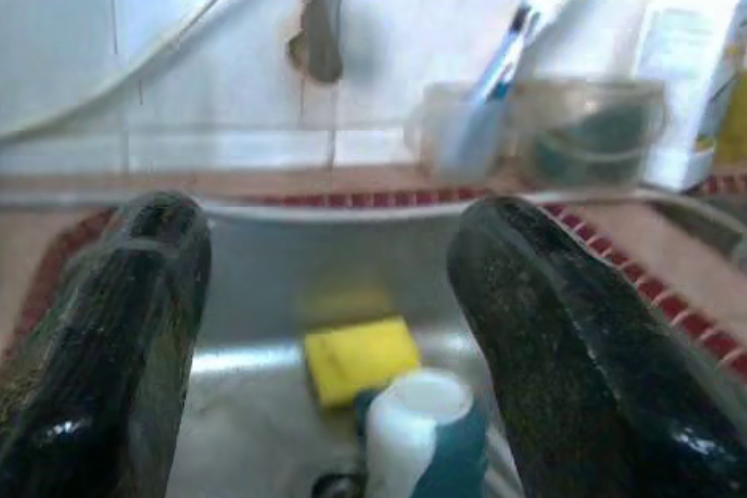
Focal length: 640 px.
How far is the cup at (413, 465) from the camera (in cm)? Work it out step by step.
Actual size ≈ 7.6 cm
Edges: (366, 465), (485, 465)
Size in the image = 485 - 366 = 119 px
Depth = focal length * actual size / size in the image = 640 * 7.6 / 119 = 40.9 cm
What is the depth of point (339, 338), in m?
0.553
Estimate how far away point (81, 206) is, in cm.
50.0
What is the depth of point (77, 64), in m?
0.525
